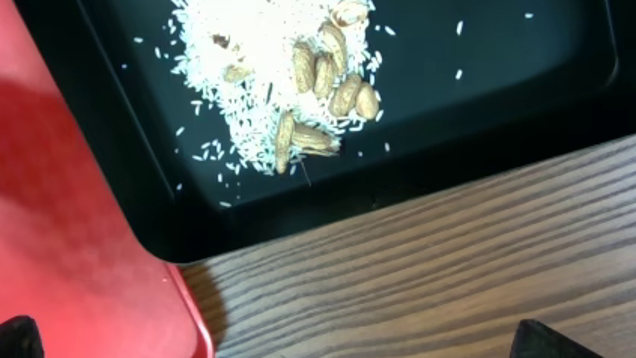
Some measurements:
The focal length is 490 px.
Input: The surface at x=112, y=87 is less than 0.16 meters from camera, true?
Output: Nope.
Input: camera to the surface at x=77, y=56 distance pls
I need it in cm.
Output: Somewhere near 24.5 centimeters.
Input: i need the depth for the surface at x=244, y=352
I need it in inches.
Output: The depth is 13.2 inches.
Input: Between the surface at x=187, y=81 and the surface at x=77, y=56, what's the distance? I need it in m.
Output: They're about 0.059 meters apart.
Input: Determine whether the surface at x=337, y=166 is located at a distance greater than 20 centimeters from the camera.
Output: Yep.
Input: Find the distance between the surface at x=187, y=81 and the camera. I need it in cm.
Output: Roughly 26.5 centimeters from the viewpoint.
